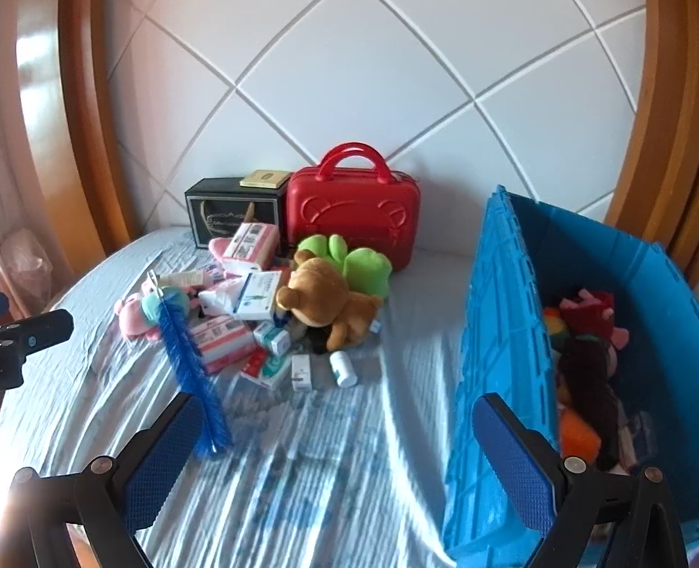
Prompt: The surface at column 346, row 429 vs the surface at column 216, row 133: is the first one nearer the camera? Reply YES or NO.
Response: YES

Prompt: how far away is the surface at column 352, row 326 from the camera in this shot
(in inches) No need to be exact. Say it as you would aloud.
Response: Twenty-two inches

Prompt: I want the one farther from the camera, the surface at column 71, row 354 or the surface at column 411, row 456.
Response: The surface at column 71, row 354

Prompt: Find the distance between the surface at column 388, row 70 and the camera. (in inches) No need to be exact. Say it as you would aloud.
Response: Twenty-six inches

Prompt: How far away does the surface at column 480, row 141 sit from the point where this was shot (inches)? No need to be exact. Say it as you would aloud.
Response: Twenty-seven inches

